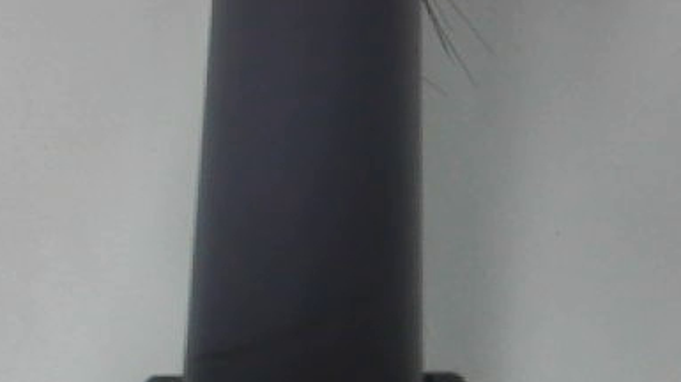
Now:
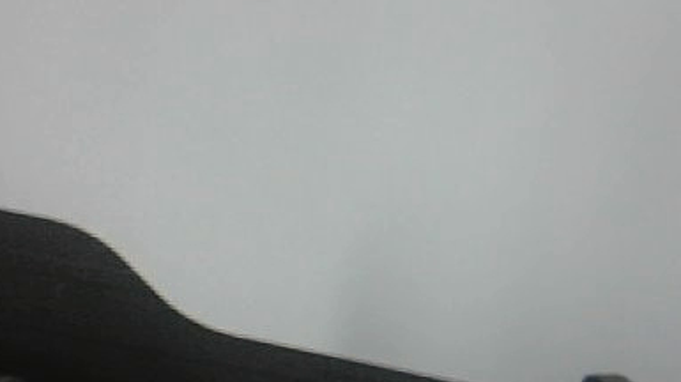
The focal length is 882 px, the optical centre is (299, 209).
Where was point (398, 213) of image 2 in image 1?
out of view
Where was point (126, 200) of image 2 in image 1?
out of view
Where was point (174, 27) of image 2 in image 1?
out of view
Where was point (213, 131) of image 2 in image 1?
out of view
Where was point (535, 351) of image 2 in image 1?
out of view
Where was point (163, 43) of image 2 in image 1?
out of view
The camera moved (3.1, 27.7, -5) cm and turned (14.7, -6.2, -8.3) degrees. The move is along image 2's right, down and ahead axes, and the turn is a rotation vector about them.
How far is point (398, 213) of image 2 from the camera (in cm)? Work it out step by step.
Same point in image 1: out of view, so can't triangulate
Estimated depth: about 27.8 cm
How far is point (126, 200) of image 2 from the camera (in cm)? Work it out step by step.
Same point in image 1: out of view, so can't triangulate
Estimated depth: about 28.3 cm
